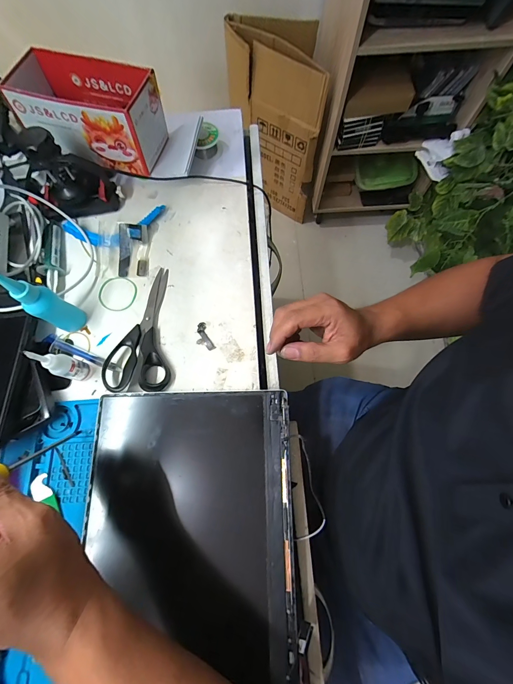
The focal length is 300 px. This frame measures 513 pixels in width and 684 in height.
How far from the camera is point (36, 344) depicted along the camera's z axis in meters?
0.403

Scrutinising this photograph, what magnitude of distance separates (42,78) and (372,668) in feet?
3.234

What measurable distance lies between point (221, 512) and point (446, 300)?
0.397 meters

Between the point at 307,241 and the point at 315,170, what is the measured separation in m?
0.301

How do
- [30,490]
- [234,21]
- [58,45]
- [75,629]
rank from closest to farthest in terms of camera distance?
[75,629] < [30,490] < [234,21] < [58,45]

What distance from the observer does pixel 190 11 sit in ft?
3.115

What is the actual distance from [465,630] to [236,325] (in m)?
0.343

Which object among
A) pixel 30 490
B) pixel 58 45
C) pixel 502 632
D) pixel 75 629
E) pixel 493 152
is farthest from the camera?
pixel 58 45

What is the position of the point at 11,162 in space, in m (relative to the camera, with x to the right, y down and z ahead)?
(-0.358, -0.262, 0.439)

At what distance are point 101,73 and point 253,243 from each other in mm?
321

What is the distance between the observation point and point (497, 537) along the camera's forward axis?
8.32 inches

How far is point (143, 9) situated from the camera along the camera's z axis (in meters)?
0.950

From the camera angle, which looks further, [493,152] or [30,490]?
[493,152]

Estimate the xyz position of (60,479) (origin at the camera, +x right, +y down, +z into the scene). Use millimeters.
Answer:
(-229, 161, 352)

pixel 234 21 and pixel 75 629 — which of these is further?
pixel 234 21

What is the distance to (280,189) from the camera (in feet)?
4.003

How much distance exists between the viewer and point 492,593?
0.200 metres

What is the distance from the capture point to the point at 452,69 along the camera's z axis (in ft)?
2.603

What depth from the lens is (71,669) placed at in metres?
0.203

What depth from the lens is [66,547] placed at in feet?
0.748

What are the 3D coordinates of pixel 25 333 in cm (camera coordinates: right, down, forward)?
(-28.6, -1.0, 37.3)

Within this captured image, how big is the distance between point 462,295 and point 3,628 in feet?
1.784
